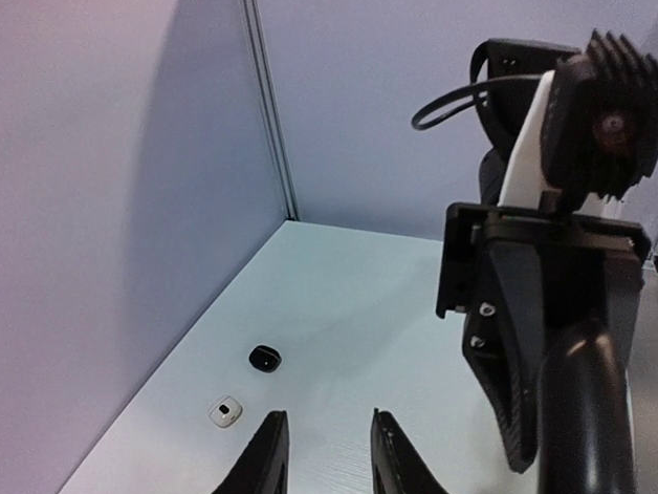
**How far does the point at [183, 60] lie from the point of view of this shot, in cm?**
Somewhere near 58.8 cm.

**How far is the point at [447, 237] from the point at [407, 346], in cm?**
Around 50.4 cm.

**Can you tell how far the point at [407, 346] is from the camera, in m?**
About 0.614 m.

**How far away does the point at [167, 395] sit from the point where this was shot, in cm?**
About 57.9 cm.

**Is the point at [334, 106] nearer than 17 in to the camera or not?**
no

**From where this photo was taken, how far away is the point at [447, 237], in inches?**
About 6.0 in.

